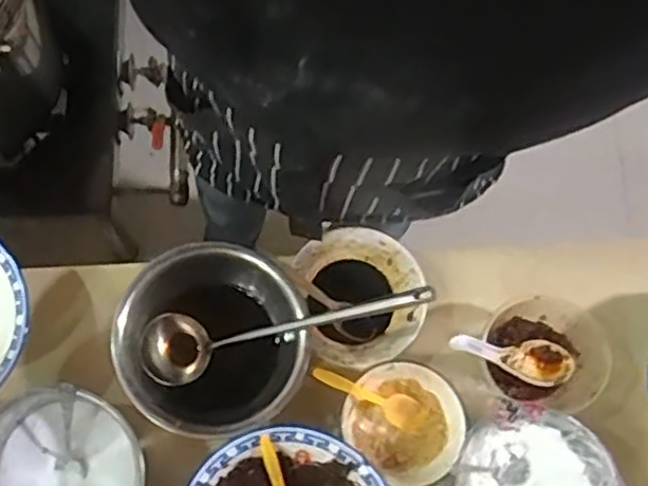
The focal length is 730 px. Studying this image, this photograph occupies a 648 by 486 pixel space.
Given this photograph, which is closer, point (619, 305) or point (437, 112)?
point (437, 112)

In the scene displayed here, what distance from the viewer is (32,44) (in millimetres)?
1082

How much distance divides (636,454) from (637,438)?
1.5 cm

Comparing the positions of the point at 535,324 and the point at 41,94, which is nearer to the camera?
the point at 535,324

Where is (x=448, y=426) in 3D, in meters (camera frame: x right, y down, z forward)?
(0.113, 0.170, 0.684)

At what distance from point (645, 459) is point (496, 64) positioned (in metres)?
0.461

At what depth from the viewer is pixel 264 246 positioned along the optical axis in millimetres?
1322

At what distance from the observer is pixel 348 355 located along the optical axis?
69.4 cm

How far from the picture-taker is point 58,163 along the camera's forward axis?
1118 millimetres

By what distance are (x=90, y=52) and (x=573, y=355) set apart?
0.858m

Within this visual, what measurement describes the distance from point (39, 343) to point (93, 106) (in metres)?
0.581

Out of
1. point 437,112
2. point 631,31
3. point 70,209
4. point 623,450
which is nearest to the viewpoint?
point 631,31

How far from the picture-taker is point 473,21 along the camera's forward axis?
0.449 m

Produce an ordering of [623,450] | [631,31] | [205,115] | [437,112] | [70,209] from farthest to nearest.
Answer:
[70,209] > [623,450] > [205,115] > [437,112] > [631,31]

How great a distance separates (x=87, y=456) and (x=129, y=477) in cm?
4.4

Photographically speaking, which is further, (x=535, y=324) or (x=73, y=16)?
(x=73, y=16)

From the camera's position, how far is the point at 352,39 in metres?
0.454

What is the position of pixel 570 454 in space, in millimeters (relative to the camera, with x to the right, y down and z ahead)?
(219, 191, 680)

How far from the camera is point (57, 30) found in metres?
1.124

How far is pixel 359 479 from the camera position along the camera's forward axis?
0.636 meters

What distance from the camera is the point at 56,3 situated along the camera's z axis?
111.8 cm

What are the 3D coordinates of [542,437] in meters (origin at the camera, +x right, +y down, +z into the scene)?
(0.200, 0.181, 0.698)

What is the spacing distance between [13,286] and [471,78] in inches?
17.36
